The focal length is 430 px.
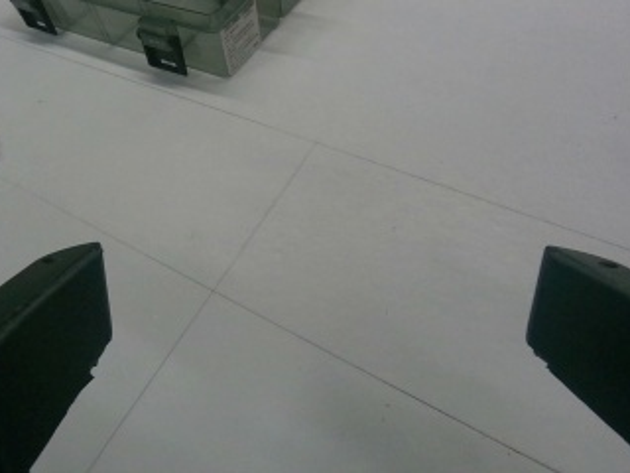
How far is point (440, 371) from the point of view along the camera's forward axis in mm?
160

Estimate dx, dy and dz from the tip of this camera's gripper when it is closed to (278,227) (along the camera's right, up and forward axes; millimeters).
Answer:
(-15, 10, 82)

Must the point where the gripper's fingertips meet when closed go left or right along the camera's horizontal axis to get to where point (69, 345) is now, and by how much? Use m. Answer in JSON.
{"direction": "left", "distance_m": 0.042}

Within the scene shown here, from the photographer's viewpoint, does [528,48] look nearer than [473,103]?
No

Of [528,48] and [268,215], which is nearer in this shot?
[268,215]

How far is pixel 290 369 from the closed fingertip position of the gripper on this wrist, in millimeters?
66

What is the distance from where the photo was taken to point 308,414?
0.153 meters

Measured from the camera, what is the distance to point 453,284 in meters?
0.178

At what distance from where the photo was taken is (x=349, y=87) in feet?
0.789

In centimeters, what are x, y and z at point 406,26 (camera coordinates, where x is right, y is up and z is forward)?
(5.5, 12.8, 26.7)

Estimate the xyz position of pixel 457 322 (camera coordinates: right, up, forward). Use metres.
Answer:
(0.054, -0.033, 0.170)

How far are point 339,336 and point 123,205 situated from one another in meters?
0.123

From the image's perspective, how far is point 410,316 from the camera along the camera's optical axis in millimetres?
171

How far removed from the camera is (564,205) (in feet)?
0.641

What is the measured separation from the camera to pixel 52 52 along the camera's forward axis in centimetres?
27.4

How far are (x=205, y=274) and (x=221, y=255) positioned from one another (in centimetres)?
1.1

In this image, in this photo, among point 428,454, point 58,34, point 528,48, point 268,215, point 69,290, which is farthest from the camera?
point 58,34

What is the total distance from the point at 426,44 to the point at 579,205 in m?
0.127

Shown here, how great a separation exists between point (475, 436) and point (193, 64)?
23.2 cm

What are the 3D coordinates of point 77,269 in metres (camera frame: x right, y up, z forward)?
(-0.043, -0.006, 0.074)

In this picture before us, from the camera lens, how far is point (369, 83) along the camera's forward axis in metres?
0.241

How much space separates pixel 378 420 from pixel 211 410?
60mm

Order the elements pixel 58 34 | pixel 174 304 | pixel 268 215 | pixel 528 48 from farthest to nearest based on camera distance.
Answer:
1. pixel 58 34
2. pixel 528 48
3. pixel 268 215
4. pixel 174 304

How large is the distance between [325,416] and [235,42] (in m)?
0.197

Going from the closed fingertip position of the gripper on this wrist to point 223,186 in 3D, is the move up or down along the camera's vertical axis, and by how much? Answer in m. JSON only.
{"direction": "up", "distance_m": 0.031}

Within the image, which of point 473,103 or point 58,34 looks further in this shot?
point 58,34

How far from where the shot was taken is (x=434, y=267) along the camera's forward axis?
0.182 m
